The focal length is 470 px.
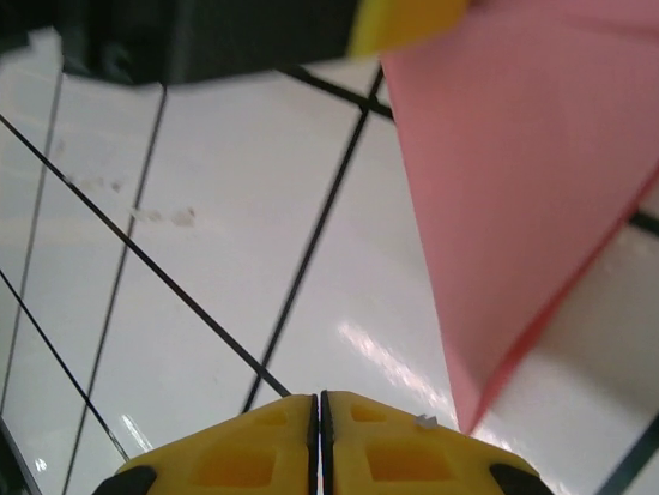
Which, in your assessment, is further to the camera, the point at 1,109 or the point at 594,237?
the point at 1,109

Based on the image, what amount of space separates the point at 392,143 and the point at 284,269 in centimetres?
5.7

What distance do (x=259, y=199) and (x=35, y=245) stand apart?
0.650 ft

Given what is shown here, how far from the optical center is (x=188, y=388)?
20.0 centimetres

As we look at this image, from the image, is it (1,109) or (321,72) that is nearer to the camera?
(321,72)

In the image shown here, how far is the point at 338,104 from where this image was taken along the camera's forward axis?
0.481ft

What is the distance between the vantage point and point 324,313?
15.4 centimetres

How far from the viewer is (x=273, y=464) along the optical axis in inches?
2.59

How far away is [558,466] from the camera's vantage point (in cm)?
11.5

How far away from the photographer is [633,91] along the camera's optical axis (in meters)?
0.10

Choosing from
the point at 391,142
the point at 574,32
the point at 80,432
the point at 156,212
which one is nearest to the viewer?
the point at 574,32

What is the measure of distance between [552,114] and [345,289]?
7.5cm

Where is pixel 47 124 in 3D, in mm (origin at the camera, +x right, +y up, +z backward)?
(-166, 73, -269)

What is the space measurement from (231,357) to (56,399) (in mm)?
168

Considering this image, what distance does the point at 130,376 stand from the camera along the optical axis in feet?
0.75

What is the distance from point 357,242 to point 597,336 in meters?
0.07

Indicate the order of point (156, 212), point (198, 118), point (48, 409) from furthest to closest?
point (48, 409) → point (156, 212) → point (198, 118)

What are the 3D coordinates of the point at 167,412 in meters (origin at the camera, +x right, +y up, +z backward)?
(-0.073, -0.074, -0.210)

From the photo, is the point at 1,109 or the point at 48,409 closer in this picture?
the point at 48,409

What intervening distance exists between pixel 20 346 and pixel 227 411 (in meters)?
0.21

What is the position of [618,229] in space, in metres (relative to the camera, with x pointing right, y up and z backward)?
(0.063, 0.004, -0.105)

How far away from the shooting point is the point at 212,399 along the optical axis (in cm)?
19.1

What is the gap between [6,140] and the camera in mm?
307
